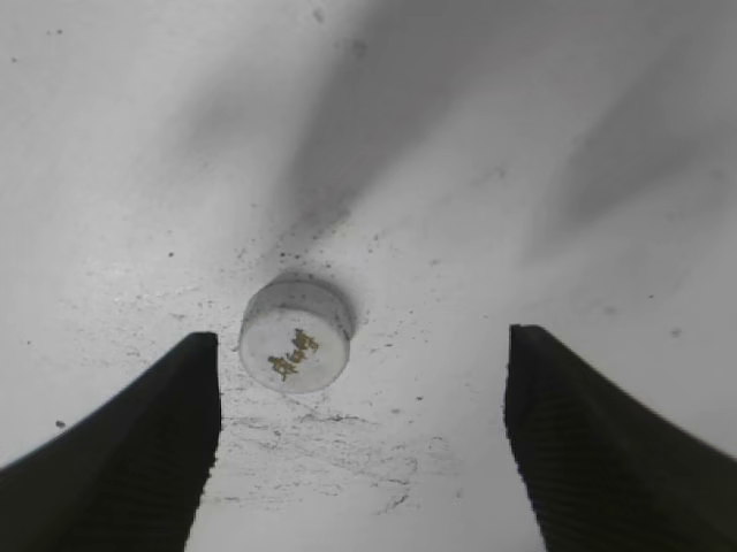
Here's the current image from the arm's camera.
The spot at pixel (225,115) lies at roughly 12 centimeters from the camera.
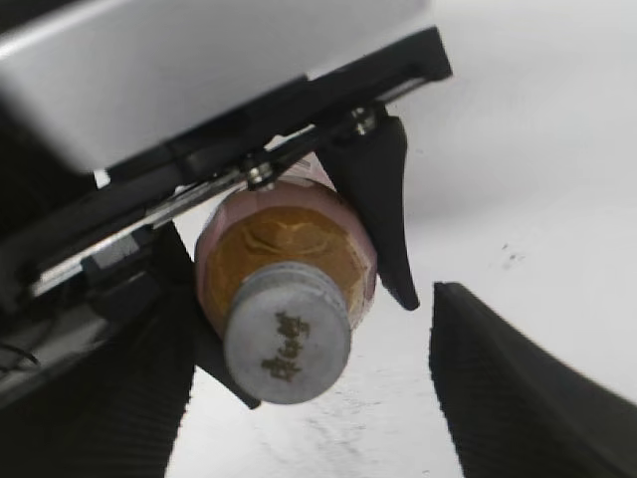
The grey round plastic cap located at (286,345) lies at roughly 10 centimeters from the camera.
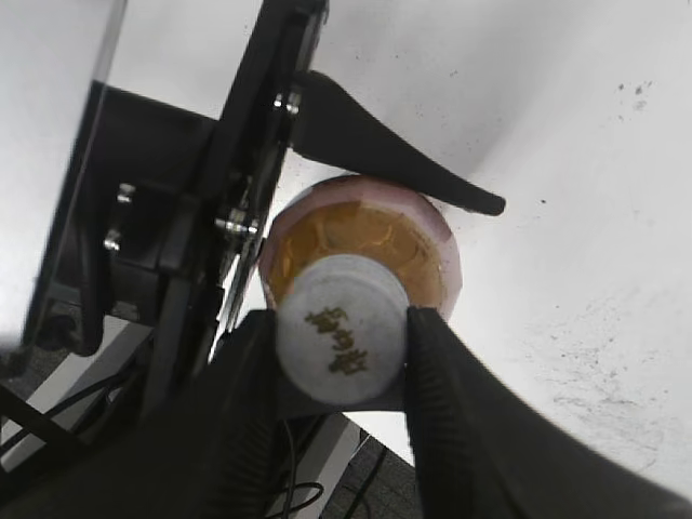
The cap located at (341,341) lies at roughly 11 centimeters from the camera.
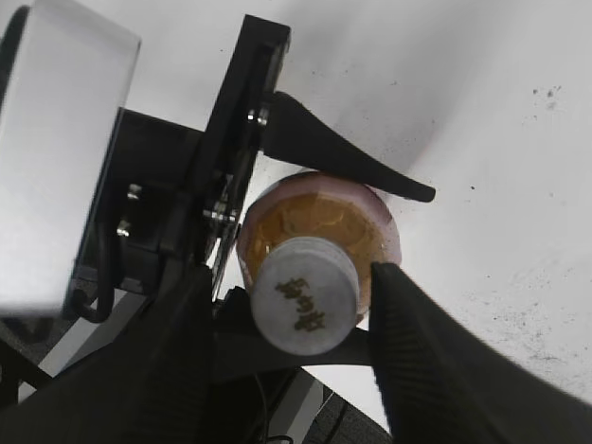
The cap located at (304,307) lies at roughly 12 centimeters from the camera.
